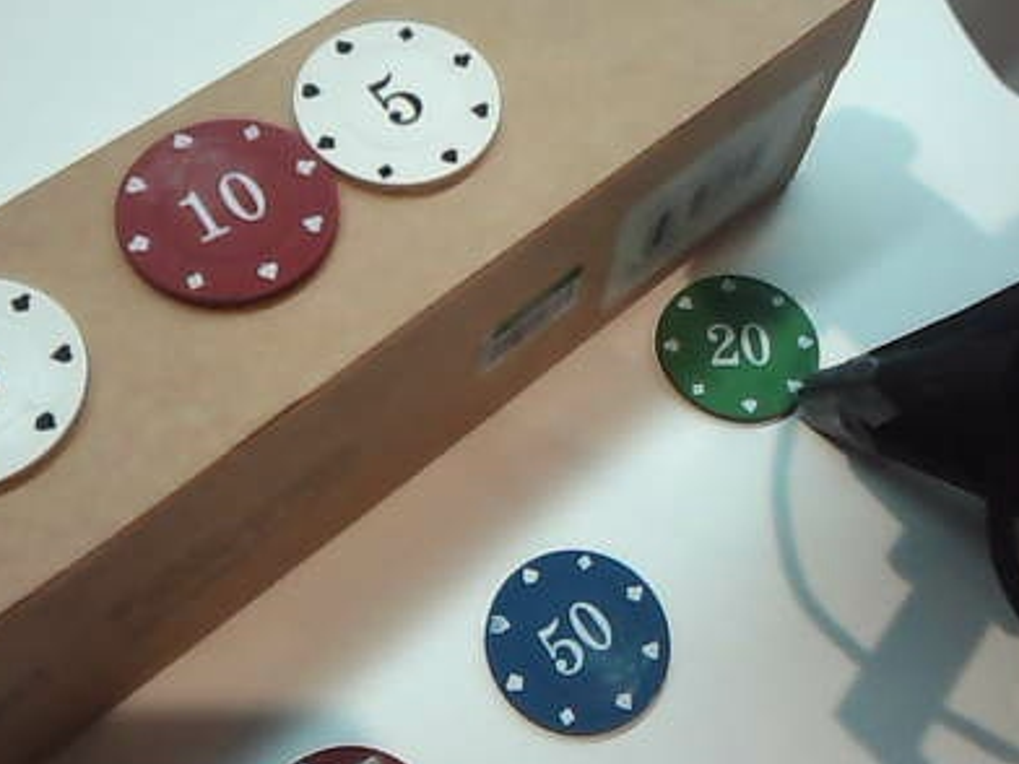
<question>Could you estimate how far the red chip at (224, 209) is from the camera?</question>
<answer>Approximately 20.5 cm</answer>
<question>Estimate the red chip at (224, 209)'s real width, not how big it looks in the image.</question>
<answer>Approximately 3.8 cm</answer>
